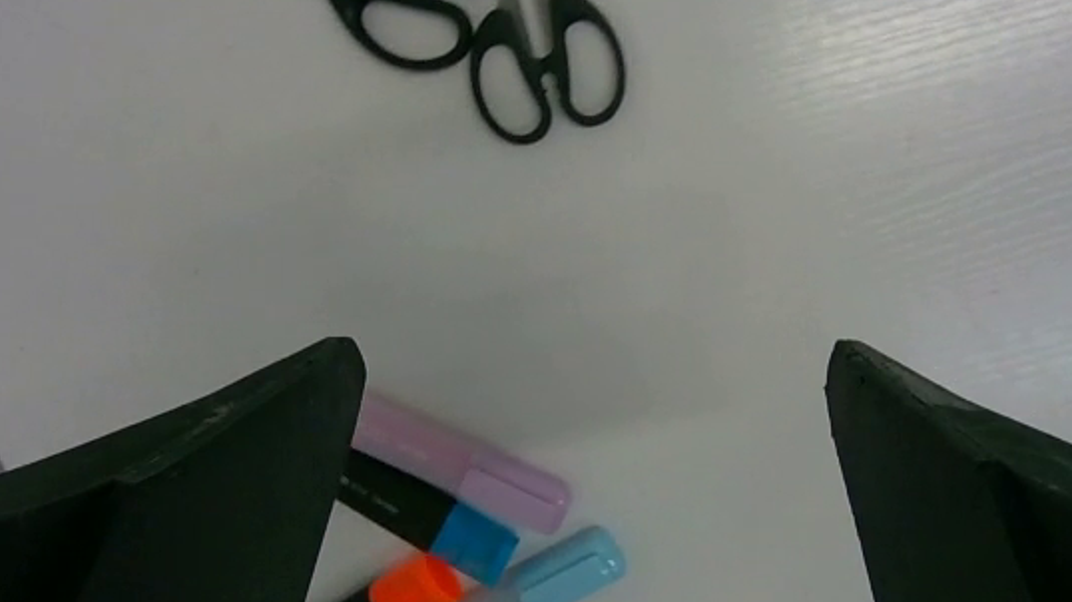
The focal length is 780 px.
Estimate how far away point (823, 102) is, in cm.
29.2
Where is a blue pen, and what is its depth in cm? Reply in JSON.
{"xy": [564, 575], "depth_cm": 32.5}
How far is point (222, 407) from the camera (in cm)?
10.6
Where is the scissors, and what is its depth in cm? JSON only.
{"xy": [564, 8], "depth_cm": 29.0}
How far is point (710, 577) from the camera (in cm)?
33.7
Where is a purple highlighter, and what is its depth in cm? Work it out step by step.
Location: (481, 475)
Opposite edges: (447, 492), (472, 440)
Size in the image = √((472 − 447)² + (492 − 440)²) = 58 px
Physical size ≈ 2.3 cm
Depth = focal length × physical size / size in the image = 780 × 2.3 / 58 = 30.9 cm
